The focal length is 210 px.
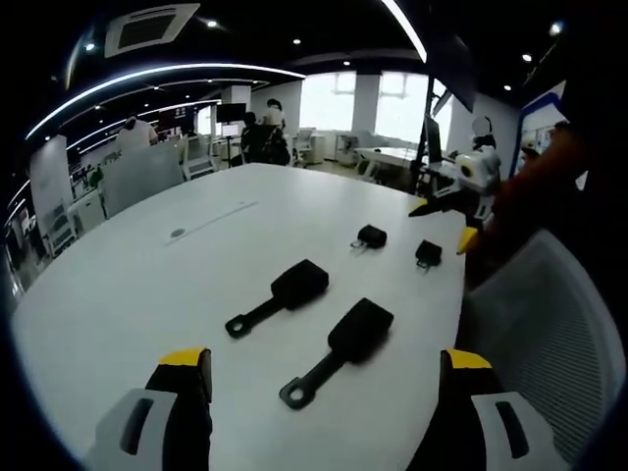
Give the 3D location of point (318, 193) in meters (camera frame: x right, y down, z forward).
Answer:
(-0.018, -0.182, 0.652)

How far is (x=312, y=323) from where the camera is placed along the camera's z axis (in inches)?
10.17

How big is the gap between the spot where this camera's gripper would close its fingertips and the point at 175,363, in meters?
0.087

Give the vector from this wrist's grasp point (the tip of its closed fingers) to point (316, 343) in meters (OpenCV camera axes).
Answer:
(-0.013, 0.055, 0.118)

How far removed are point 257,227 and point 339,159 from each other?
4.384 metres

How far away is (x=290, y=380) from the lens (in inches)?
7.55

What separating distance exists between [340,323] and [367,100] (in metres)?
4.829

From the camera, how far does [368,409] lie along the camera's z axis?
0.165 metres

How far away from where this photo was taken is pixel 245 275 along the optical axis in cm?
32.6

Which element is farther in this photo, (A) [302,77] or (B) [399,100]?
(A) [302,77]

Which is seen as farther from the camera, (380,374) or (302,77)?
(302,77)

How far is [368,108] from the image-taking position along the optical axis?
144.69 inches

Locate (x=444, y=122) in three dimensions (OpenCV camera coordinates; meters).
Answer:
(2.251, -2.388, 2.850)

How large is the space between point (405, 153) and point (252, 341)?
8.330 feet

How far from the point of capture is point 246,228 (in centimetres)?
45.3

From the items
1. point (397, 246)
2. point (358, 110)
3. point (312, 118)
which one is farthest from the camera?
point (312, 118)

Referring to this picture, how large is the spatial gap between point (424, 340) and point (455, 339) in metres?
0.054

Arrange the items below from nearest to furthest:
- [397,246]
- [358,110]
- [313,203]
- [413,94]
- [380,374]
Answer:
[380,374]
[397,246]
[313,203]
[413,94]
[358,110]

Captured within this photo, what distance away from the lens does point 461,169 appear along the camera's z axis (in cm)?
28.2

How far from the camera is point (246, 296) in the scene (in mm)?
288

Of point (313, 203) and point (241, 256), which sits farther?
point (313, 203)

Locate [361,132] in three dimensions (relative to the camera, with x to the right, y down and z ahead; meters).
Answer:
(0.473, -1.484, 2.303)

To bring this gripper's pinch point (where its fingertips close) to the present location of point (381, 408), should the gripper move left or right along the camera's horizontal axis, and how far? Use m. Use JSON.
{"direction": "right", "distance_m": 0.056}

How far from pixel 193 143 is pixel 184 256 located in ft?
7.842

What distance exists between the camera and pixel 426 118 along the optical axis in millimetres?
658

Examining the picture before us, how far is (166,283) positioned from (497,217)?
0.589 metres

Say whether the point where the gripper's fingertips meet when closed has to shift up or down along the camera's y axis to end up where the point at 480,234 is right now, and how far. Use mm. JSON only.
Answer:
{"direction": "up", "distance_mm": 84}
